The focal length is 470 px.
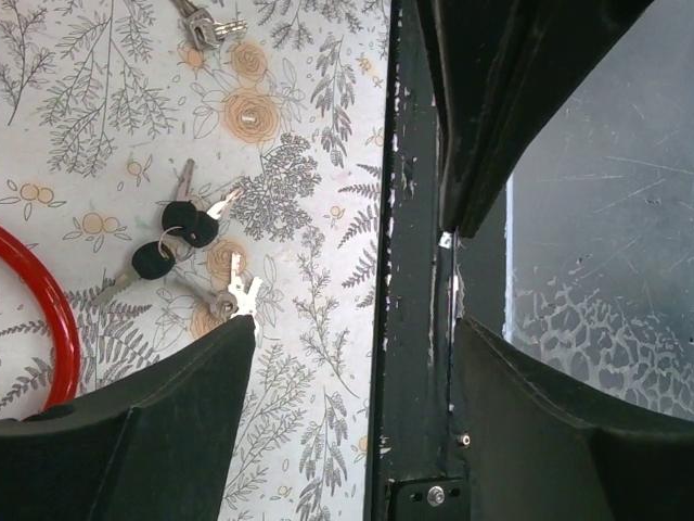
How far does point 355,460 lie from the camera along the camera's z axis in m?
0.339

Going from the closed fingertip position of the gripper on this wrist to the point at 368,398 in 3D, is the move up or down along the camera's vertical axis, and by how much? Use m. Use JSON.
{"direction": "down", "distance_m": 0.084}

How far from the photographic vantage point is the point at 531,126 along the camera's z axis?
0.107 metres

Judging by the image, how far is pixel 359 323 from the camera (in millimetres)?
353

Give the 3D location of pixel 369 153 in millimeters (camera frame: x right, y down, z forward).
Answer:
(18, -85, 374)

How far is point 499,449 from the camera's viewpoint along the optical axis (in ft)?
0.331

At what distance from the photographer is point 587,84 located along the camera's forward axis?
19.55 inches

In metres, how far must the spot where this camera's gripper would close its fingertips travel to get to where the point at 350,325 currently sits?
0.203

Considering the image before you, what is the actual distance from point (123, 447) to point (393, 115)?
359 mm

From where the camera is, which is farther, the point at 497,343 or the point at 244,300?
the point at 244,300

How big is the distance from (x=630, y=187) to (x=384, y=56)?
320 millimetres

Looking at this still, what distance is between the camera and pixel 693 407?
51.1 cm

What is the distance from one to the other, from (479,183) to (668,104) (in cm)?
59.1

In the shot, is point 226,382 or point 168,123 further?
point 168,123

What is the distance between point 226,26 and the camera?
1.107ft

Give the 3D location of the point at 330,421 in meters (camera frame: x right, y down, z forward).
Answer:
(-0.012, 0.116, 0.334)

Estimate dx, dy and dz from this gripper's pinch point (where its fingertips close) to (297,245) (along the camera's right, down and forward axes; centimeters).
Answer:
(-3.8, -3.1, 19.1)

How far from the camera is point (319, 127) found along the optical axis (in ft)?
1.176

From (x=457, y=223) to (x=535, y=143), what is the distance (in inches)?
14.26

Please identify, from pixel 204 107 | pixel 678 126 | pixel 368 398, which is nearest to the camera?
pixel 204 107

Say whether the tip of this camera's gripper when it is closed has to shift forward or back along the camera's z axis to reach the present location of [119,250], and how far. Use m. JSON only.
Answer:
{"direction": "forward", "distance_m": 0.143}

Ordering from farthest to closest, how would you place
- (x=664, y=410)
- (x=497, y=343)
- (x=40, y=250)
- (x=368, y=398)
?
(x=664, y=410) → (x=368, y=398) → (x=40, y=250) → (x=497, y=343)

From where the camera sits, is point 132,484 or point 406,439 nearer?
point 132,484

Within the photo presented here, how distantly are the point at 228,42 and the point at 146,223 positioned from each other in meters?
0.144

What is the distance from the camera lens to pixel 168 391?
8.7cm

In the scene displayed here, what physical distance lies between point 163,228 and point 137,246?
1.9 centimetres

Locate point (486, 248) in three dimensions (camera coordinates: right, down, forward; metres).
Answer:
(0.124, -0.011, 0.410)
